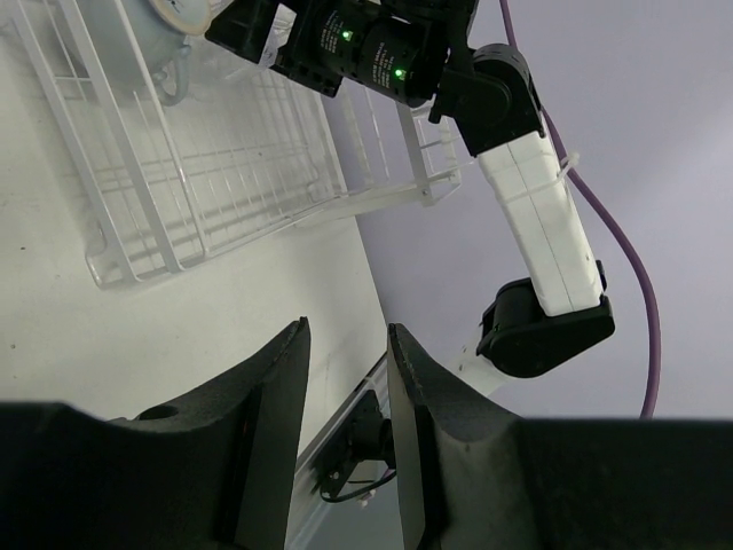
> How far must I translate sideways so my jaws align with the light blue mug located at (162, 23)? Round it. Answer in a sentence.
The side-to-side move that centers the gripper on the light blue mug located at (162, 23) is 0.16 m to the left.
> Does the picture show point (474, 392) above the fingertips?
No.
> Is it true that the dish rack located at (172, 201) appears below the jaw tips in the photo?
No.
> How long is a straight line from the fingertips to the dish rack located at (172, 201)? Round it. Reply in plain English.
Straight-line range from the fingertips to the dish rack located at (172, 201): 0.41 m.
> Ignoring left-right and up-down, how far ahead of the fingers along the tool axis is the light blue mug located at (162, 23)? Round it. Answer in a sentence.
In the gripper's forward direction, the gap from the tips to the light blue mug located at (162, 23) measures 0.29 m.
